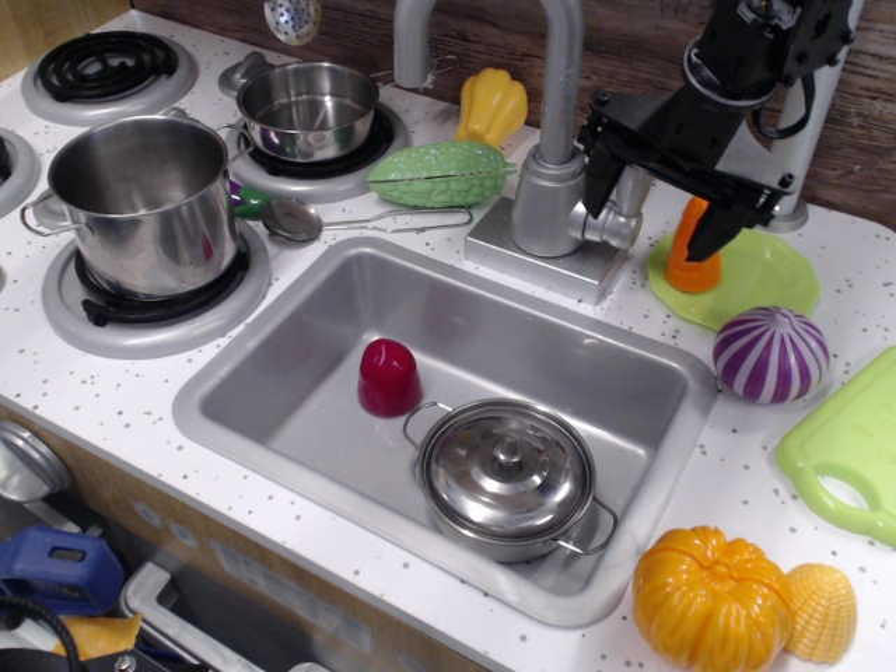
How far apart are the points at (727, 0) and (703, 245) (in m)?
0.13
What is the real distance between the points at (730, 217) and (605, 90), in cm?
8.4
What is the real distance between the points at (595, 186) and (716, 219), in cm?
6.1
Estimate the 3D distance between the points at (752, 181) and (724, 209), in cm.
1.9
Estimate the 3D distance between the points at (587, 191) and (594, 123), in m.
0.04
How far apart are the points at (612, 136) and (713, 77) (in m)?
0.07
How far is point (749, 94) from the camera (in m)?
0.35
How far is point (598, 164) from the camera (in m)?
0.41
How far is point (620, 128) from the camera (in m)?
0.41
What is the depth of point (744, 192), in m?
0.40
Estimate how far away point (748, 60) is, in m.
0.33
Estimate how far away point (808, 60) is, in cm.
33.3
